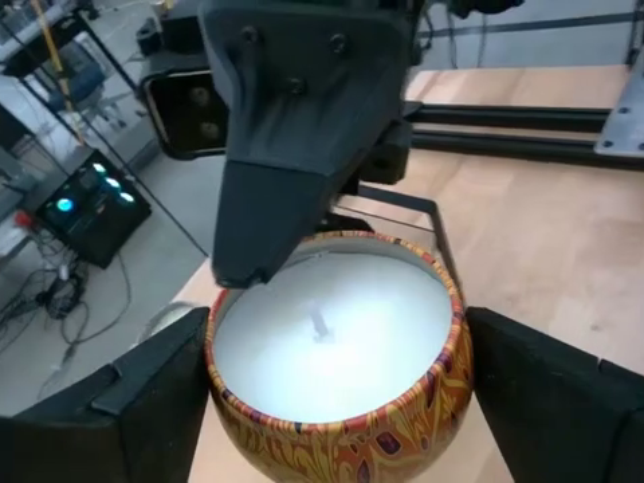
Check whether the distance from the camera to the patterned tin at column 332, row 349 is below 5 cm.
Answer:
No
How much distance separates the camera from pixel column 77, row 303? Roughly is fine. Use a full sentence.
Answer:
Pixel column 77, row 303 sits 220 cm from the camera.
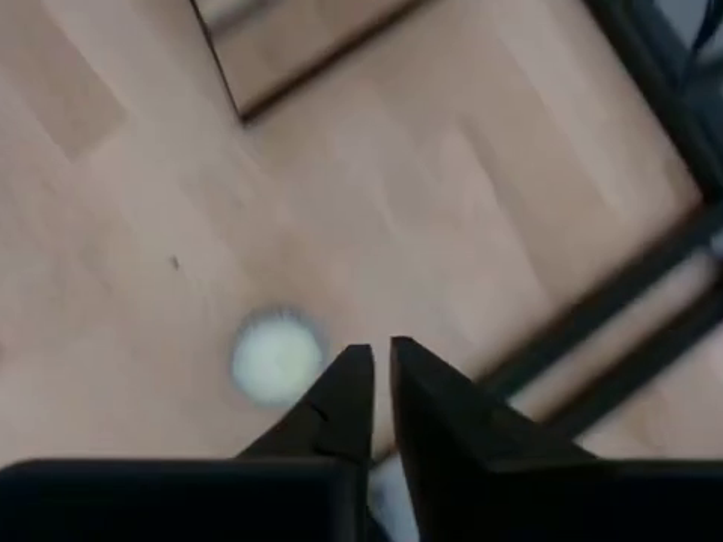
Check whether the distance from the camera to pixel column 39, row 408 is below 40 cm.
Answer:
Yes
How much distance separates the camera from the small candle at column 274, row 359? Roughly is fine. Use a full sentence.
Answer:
The small candle at column 274, row 359 sits 30 cm from the camera.
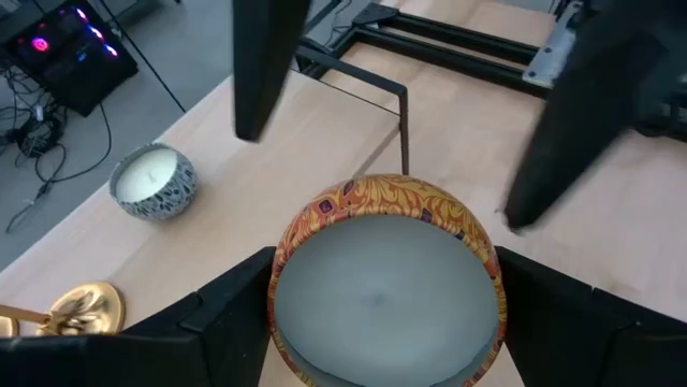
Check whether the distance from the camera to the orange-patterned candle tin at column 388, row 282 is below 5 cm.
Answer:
No
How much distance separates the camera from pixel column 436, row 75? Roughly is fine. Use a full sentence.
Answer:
Pixel column 436, row 75 sits 53 cm from the camera.
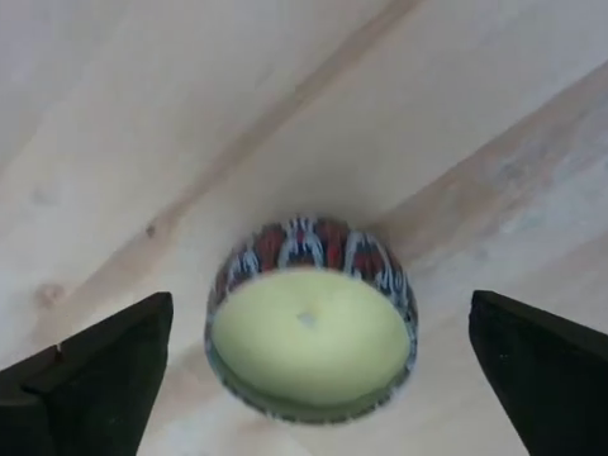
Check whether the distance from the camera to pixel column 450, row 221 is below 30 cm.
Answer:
Yes
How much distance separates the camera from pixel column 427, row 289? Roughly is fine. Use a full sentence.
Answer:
Pixel column 427, row 289 sits 14 cm from the camera.
